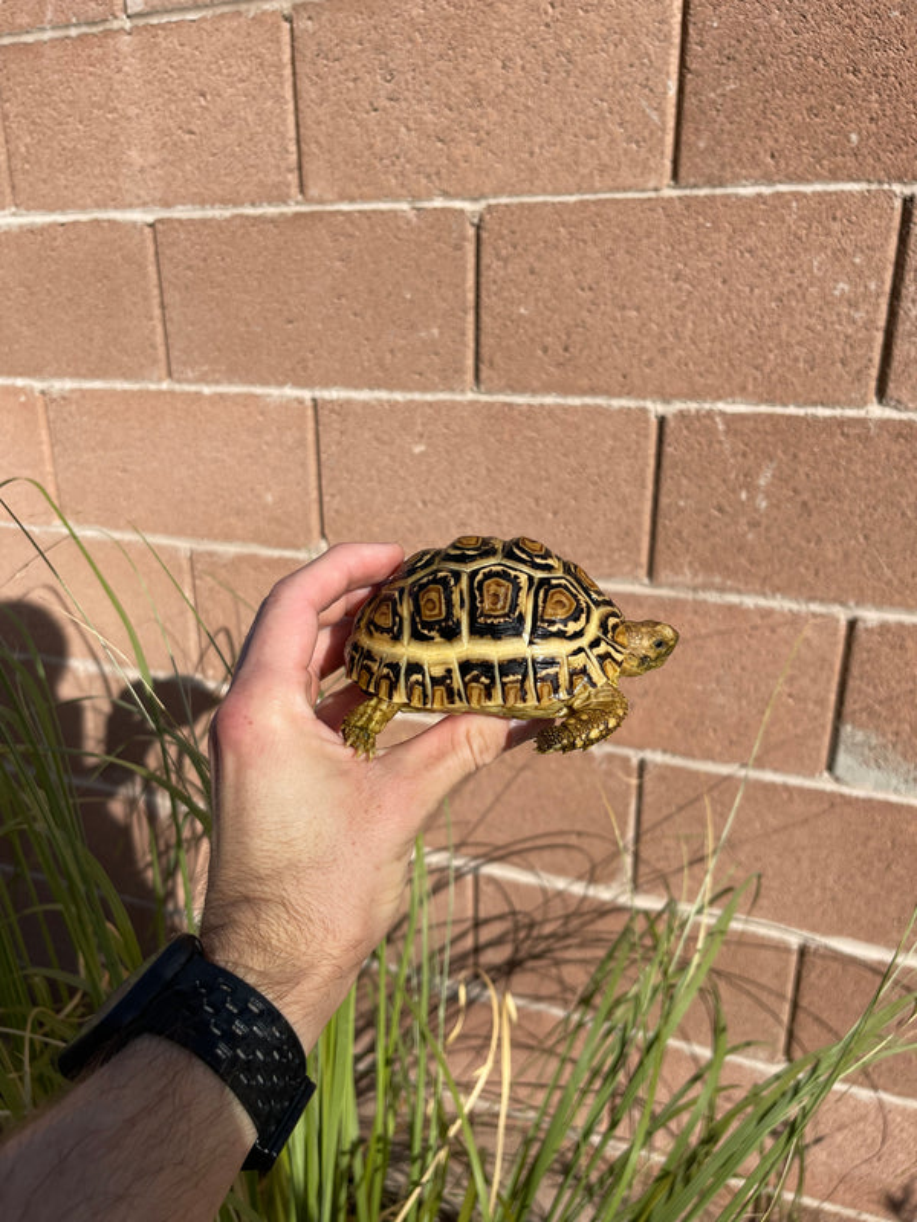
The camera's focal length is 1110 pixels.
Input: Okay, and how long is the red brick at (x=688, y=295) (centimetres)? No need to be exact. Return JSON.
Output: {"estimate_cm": 39}
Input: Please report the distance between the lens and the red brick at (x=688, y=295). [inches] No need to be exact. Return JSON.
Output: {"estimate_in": 42}
